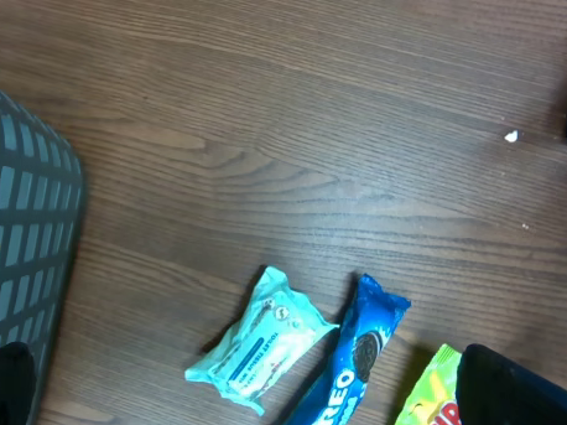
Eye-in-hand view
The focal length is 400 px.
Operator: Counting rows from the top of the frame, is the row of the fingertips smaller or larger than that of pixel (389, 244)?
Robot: larger
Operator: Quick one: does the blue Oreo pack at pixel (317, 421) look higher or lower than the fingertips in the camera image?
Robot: lower
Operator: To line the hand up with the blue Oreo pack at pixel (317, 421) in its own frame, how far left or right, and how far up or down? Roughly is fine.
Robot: right: 7 cm and down: 23 cm
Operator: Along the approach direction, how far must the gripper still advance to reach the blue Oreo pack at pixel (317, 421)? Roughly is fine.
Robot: 16 cm
